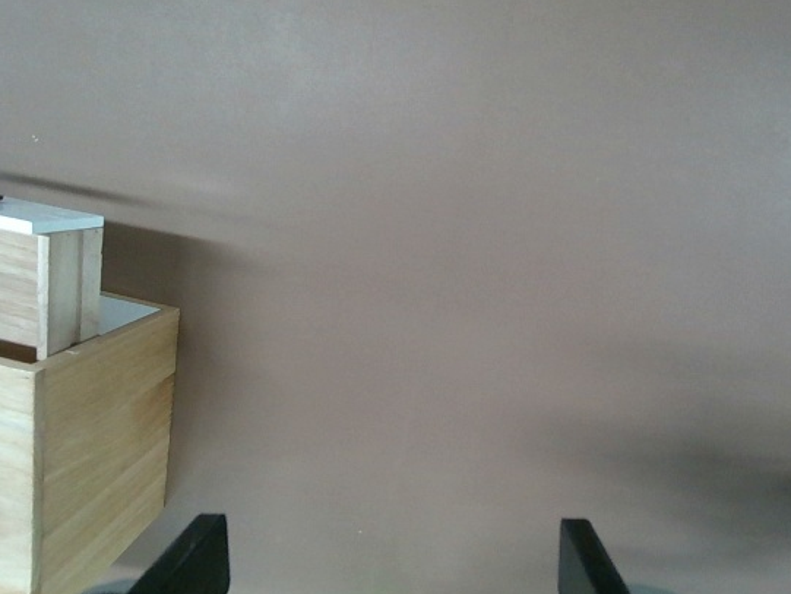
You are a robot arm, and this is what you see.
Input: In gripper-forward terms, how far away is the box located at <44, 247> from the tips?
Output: about 10.4 inches
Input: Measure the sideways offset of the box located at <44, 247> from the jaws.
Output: left 10.9 inches
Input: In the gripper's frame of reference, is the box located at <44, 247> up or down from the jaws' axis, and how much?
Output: up 3.4 inches
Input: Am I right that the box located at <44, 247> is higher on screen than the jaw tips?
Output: yes
